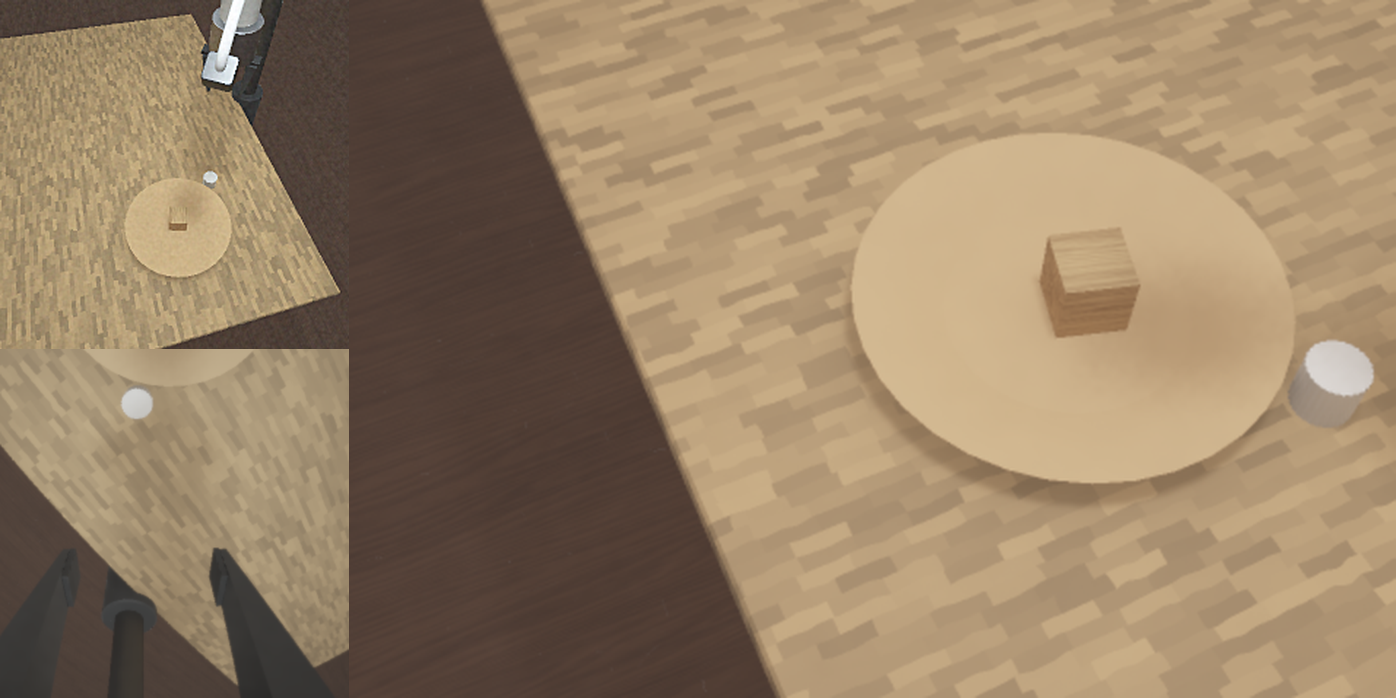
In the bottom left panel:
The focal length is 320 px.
How far into the scene is the point at column 17, row 375, counting from the camera (centimeters)? Roughly is fine. Answer: 31
Tell me the distance between the cap near column 137, row 401 and the point at column 30, row 423. Report lengths in centimeters. Roughly is fine. Answer: 14
23 cm — is the point at column 343, row 375 closer than that to the camera? True or false? Answer: False.
Give me the depth of the cap near column 137, row 401. Report lengths in centimeters. Roughly is fine. Answer: 31
Estimate the camera's range to the point at column 208, row 498. Report lengths in centimeters. Roughly is fine. Answer: 42
how far away is the point at column 214, row 639 from the point at column 343, row 375
Report lengths in centimeters. Roughly is fine. Answer: 48
Based on this photo, what's the distance between the point at column 17, row 375 and the point at column 3, row 579 (centimeters)? Roughly is fine. Answer: 119
